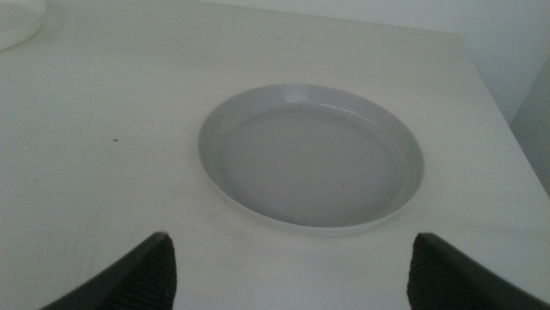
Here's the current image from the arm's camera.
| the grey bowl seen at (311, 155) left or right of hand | Right. |
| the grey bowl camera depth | 33.1 centimetres. |
